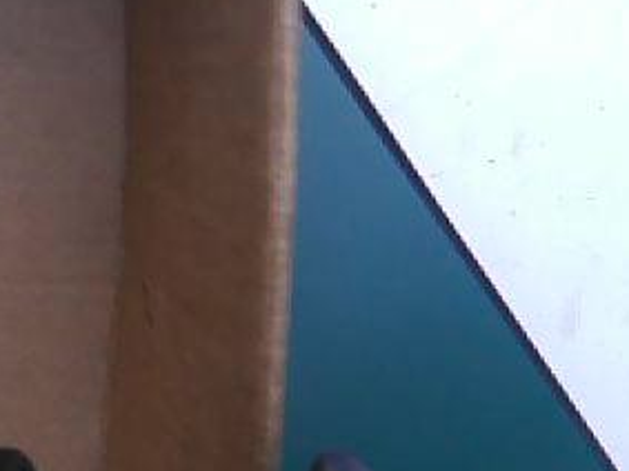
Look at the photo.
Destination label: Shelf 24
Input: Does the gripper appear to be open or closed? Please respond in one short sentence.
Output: The gripper appears to be open, as the two dark tips at the bottom edge are well apart.
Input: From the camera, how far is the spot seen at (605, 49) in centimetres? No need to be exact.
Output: 26 cm
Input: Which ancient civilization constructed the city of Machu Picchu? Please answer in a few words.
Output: The Inca civilization
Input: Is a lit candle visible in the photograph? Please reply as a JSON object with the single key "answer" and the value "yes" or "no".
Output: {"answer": "no"}
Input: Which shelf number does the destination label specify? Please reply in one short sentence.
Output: The destination label specifies shelf 24.
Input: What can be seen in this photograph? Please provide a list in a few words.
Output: Brown cardboard, teal surface, white speckled surface, dark tips
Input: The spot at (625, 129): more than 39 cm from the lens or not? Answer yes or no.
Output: no
